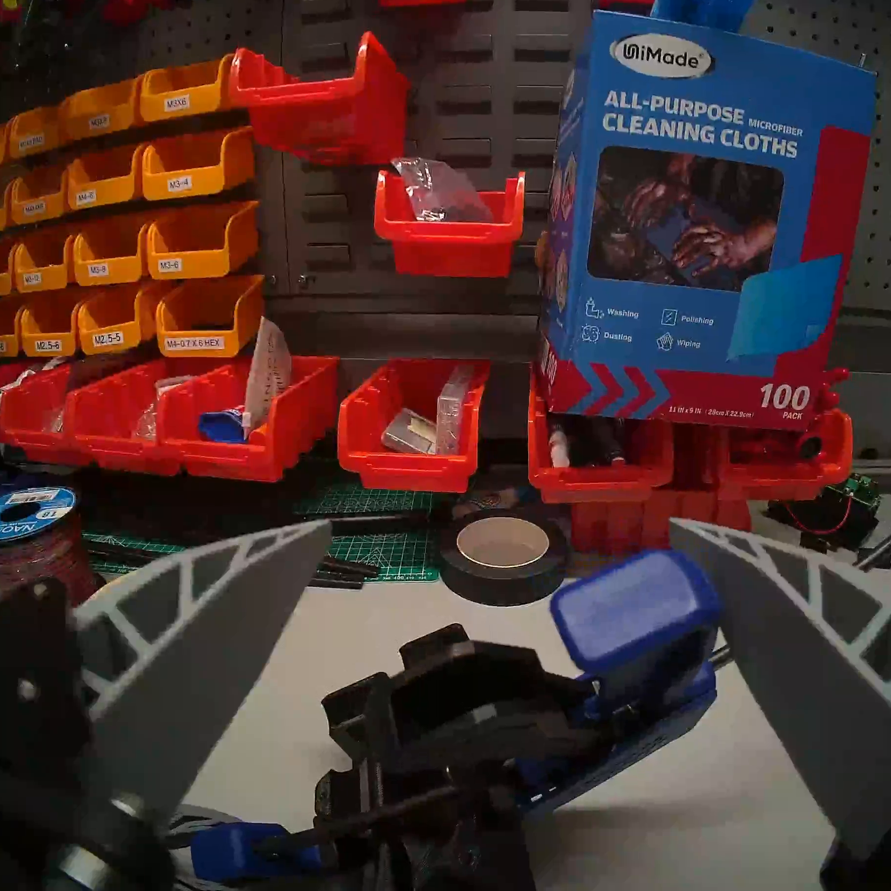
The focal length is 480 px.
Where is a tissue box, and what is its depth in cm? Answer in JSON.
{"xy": [717, 148], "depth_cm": 25.3}
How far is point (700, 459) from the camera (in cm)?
36.4
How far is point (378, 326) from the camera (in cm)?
51.8
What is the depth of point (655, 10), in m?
0.28
